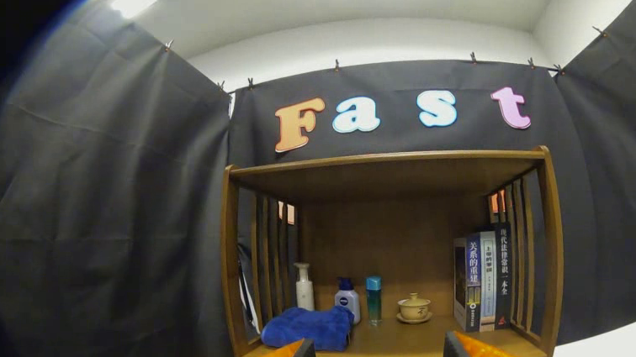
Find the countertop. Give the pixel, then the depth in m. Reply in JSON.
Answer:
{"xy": [410, 344], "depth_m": 0.446}

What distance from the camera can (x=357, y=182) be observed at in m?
0.604

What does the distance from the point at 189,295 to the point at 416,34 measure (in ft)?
8.192

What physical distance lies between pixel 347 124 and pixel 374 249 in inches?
40.04

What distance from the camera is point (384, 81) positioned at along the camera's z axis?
5.354ft

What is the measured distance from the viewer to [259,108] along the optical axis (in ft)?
6.062

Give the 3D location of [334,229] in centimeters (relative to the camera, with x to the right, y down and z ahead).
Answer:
(4.8, 17.8, 82.4)

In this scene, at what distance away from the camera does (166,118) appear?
1.235 metres

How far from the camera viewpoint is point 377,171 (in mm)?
528

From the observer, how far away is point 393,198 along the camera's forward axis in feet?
2.486

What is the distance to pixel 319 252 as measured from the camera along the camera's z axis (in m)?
0.818

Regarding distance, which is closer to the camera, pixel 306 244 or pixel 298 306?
pixel 298 306

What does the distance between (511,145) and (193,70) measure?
1.943 m

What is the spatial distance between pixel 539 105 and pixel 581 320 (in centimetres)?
148.6

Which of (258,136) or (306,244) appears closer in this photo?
(306,244)

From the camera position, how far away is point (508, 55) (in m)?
1.573

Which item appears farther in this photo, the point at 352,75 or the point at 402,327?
the point at 352,75

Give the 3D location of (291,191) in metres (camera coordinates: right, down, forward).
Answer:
(-0.066, 0.036, 0.681)
